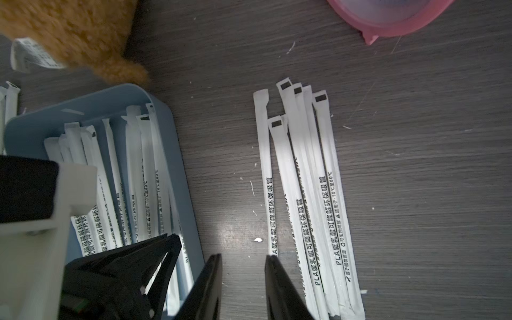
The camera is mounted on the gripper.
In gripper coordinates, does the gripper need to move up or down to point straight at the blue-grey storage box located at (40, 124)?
Up
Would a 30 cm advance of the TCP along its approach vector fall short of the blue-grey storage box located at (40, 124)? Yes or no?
No
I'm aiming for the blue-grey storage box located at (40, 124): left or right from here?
Left
